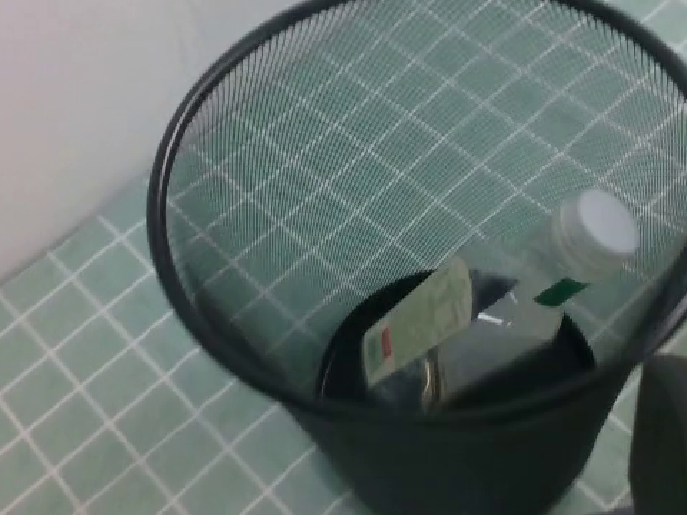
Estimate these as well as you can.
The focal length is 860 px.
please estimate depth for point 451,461 about 36.3 cm
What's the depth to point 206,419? about 60.6 cm
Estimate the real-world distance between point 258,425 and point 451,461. about 25.7 cm
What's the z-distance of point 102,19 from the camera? about 58.6 cm
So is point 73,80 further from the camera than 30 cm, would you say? yes
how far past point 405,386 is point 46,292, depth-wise about 16.0 cm
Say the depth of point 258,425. about 59.6 cm
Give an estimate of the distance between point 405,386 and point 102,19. about 31.7 cm
